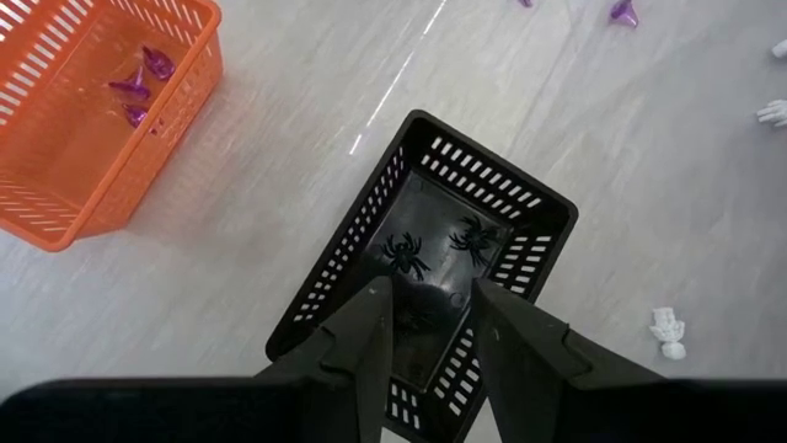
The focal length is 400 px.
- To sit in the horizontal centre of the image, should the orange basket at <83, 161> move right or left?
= right
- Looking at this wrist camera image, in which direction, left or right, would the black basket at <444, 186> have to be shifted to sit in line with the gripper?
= left
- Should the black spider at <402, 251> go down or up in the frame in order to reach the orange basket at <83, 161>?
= up
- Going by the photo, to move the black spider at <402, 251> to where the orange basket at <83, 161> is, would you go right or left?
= left
